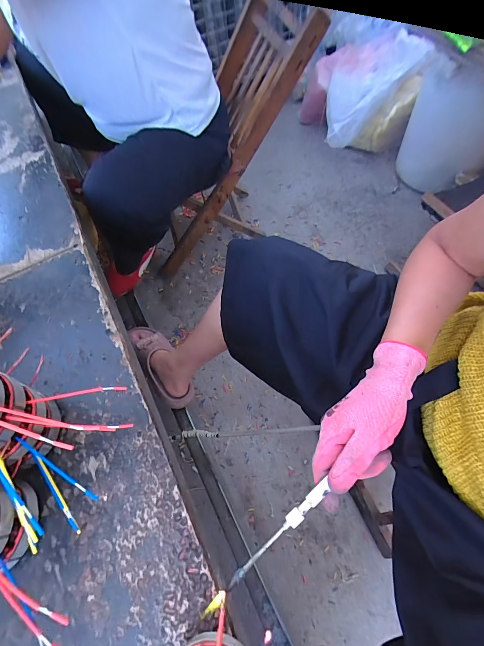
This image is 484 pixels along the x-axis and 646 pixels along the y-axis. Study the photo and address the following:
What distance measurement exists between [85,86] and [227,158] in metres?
0.353

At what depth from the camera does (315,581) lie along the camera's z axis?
706 mm

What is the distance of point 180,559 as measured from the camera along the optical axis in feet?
0.982

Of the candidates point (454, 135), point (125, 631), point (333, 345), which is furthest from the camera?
point (454, 135)

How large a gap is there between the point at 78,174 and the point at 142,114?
72.7 cm

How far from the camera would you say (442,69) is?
0.863 meters

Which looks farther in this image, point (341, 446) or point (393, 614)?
point (393, 614)

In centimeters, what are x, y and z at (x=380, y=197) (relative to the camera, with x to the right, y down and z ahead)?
(53.9, -49.1, 120.9)

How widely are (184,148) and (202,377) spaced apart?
625 millimetres

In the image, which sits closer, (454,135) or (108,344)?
(108,344)

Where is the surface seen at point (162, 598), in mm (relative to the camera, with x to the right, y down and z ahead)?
(-74, 255, 287)

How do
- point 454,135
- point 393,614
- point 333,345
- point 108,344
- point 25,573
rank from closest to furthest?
point 25,573
point 108,344
point 333,345
point 393,614
point 454,135

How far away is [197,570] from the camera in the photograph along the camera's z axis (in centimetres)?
29.4

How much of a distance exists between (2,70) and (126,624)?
1.232m

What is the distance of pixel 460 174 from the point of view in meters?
1.079

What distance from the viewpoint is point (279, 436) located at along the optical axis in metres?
0.861

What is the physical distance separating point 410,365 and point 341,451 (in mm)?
104

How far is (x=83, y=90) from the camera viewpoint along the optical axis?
25.11 inches

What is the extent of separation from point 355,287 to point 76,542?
0.463 metres

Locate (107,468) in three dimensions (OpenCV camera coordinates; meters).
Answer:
(-0.150, 0.163, 0.346)

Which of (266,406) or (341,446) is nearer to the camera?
(341,446)

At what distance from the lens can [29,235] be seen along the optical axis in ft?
1.734

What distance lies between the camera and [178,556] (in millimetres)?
301
